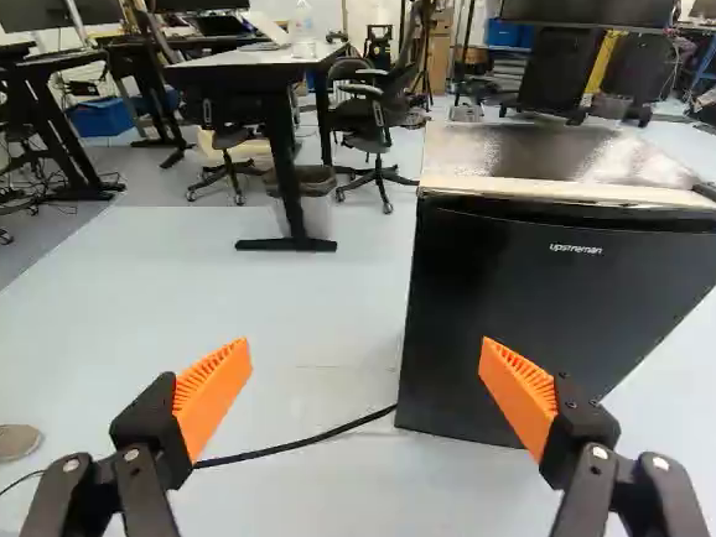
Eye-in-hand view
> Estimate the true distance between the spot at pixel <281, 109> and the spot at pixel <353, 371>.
1.018m
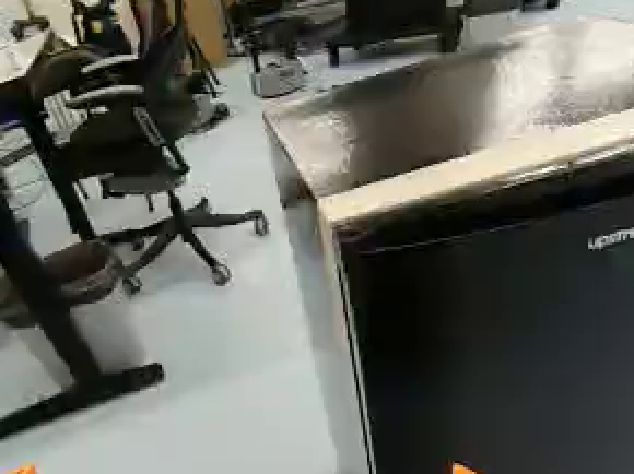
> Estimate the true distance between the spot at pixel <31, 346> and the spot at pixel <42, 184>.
2.337m
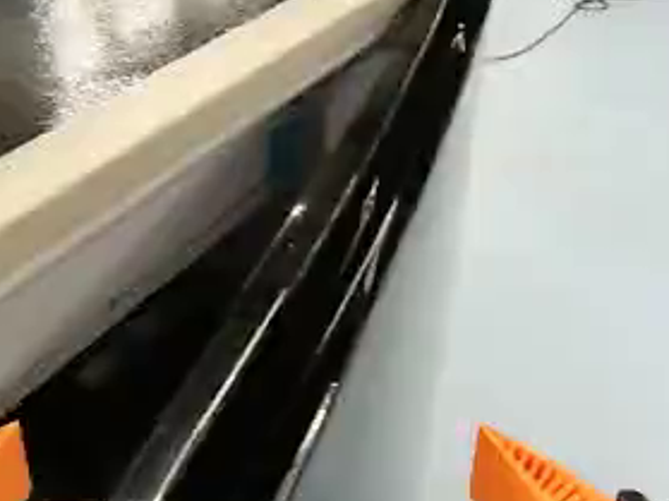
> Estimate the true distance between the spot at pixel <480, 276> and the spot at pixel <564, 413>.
0.373m
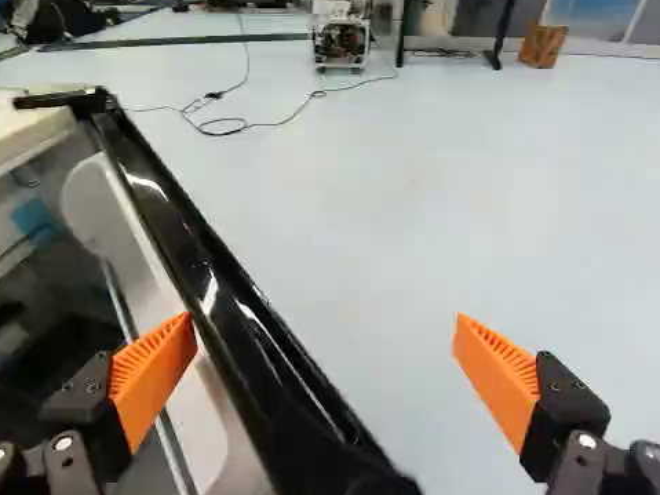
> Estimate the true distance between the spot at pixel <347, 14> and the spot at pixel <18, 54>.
3.783m
